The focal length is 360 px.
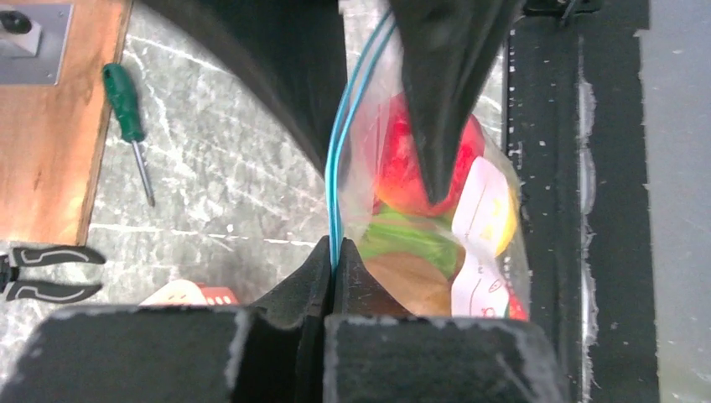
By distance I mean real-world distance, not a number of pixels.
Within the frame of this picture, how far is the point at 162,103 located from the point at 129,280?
188 mm

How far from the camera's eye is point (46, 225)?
0.370m

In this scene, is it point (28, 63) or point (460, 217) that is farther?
point (28, 63)

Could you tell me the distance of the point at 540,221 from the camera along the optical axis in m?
0.319

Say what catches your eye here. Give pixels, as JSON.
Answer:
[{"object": "zipper", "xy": [335, 185]}, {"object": "food", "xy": [402, 180]}]

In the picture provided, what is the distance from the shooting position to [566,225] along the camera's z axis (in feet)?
1.031

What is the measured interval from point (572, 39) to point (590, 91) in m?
0.054

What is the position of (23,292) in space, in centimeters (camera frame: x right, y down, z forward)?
(-33.7, 9.0, 36.4)

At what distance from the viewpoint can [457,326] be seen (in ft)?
0.110

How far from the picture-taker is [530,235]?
1.045 ft

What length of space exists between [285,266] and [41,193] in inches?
10.83

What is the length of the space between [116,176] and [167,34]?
0.168m

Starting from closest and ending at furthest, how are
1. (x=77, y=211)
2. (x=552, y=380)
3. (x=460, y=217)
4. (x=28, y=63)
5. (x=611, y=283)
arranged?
(x=552, y=380) → (x=460, y=217) → (x=611, y=283) → (x=77, y=211) → (x=28, y=63)

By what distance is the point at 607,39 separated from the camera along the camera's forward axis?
33.4 centimetres

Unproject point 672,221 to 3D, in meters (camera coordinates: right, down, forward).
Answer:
(0.270, 0.015, 0.303)

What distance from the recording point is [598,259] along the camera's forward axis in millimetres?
305

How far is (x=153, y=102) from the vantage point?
390 millimetres

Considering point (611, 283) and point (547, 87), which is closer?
point (611, 283)
